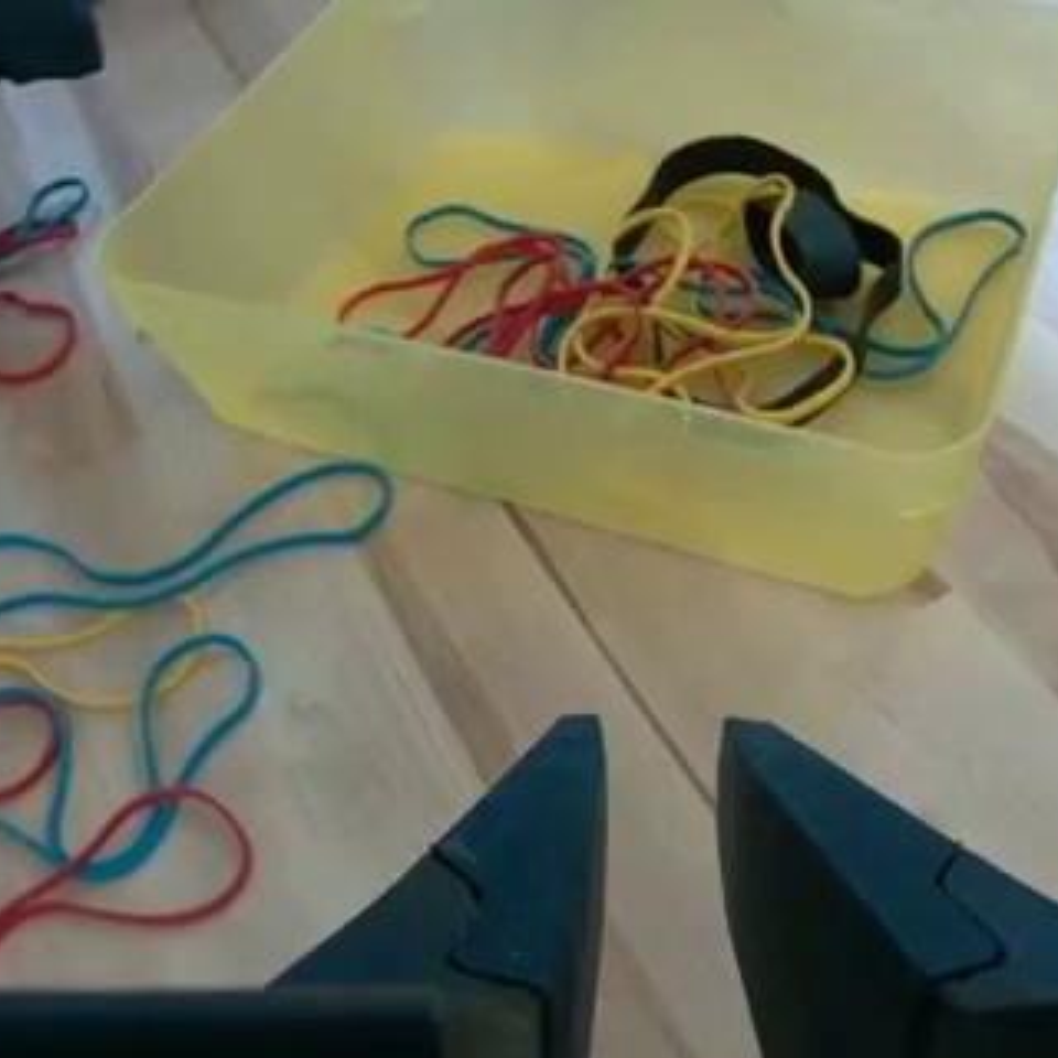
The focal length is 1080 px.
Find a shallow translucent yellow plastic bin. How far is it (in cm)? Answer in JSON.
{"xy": [504, 104], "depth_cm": 41.9}
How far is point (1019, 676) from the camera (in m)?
0.268
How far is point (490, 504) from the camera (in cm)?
32.2
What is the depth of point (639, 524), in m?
0.298
